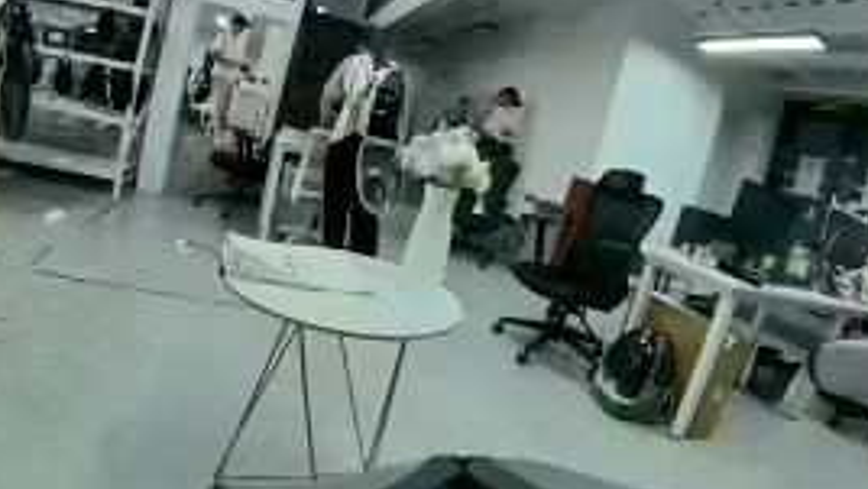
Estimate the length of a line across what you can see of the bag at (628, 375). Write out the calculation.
True size ≈ 38.4 cm
Edges: (591, 375), (675, 375)
Size in the image = 675 − 591 = 84 px
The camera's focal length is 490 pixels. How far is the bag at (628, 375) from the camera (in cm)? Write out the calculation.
Distance from the camera = focal length × true size / size in the image = 490 × 38.4 / 84 = 224.0 cm
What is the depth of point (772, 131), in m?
5.09
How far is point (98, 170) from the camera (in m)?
3.13
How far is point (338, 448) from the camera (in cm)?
142.1
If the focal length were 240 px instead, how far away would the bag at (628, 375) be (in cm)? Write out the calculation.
Distance from the camera = focal length × true size / size in the image = 240 × 38.4 / 84 = 109.7 cm
